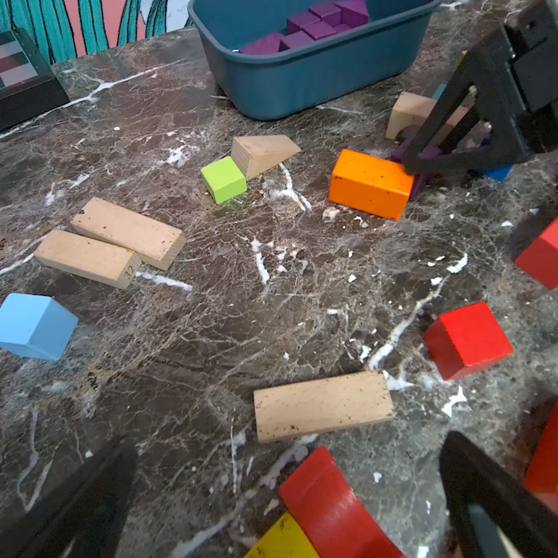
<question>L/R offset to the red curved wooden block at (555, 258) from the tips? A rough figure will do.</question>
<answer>right: 17 cm</answer>
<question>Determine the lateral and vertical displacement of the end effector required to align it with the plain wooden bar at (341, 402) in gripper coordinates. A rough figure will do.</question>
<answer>right: 3 cm; down: 5 cm</answer>
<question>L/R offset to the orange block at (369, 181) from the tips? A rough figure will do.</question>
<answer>right: 6 cm</answer>
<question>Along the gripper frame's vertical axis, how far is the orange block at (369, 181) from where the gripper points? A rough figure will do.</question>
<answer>up: 4 cm</answer>
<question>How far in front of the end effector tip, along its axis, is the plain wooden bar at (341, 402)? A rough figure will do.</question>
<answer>about 6 cm</answer>
